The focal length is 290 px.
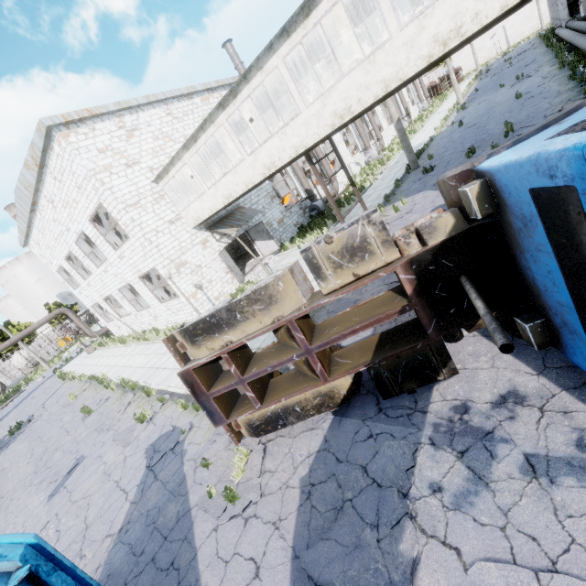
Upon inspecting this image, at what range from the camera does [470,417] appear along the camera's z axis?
4320 mm

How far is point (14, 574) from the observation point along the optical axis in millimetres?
3709

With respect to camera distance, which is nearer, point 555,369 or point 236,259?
point 555,369

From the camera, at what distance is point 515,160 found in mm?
2922

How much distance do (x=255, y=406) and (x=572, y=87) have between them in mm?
21371

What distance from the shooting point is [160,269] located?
15.7 m

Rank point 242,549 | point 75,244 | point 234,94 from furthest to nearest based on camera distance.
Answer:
point 75,244, point 234,94, point 242,549

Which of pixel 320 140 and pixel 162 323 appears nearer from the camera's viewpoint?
pixel 320 140

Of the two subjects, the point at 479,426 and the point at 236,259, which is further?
the point at 236,259

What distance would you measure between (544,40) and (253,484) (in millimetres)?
56268

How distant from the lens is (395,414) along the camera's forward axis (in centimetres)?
504

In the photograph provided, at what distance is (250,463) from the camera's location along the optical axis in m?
5.90

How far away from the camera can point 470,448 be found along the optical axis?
3986mm

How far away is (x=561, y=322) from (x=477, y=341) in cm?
182

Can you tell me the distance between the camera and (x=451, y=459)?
157 inches

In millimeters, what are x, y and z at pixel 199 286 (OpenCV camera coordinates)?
(-5225, -382, 16312)

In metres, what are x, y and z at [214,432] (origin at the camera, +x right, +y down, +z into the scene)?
(-1.99, 3.55, 7.44)

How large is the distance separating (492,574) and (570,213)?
3844mm

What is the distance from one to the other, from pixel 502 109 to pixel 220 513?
26.4m

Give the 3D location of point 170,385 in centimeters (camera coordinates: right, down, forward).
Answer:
(-481, 366, 1154)

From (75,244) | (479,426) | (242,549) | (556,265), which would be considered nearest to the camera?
(556,265)

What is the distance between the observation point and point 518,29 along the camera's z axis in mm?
57094

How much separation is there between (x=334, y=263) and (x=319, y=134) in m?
6.97
